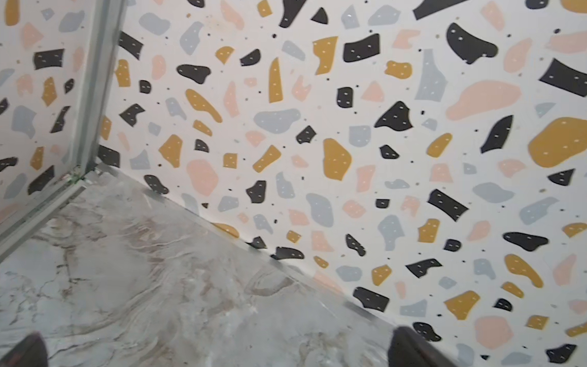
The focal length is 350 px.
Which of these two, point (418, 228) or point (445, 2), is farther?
point (418, 228)

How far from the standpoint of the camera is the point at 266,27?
428 mm

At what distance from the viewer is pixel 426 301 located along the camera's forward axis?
610mm

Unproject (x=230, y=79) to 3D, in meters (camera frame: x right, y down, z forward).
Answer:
(-0.088, -0.136, 0.466)

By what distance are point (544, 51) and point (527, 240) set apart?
236 millimetres

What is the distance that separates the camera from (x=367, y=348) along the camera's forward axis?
54.2 cm

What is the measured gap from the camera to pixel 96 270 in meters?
0.399

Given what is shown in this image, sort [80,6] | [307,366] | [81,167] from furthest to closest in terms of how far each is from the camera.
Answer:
1. [81,167]
2. [307,366]
3. [80,6]

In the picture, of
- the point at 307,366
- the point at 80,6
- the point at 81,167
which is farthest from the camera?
the point at 81,167

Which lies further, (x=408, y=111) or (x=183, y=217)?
(x=183, y=217)

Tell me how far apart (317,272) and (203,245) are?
19.8 cm

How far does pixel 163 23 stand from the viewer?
1.416 ft

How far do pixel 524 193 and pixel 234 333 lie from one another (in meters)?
0.400

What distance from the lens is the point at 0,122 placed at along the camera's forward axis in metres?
0.331

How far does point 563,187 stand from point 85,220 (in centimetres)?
61.0

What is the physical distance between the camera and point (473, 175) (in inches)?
19.91

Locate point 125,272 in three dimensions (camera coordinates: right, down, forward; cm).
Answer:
(-21.5, 10.7, 41.9)

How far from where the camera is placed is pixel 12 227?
1.333ft

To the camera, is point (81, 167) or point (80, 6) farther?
point (81, 167)

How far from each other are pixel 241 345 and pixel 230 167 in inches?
9.14

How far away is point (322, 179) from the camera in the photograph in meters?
0.533

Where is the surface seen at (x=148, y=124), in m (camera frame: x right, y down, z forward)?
(-0.232, -0.087, 0.513)

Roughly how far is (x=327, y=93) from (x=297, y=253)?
258 millimetres
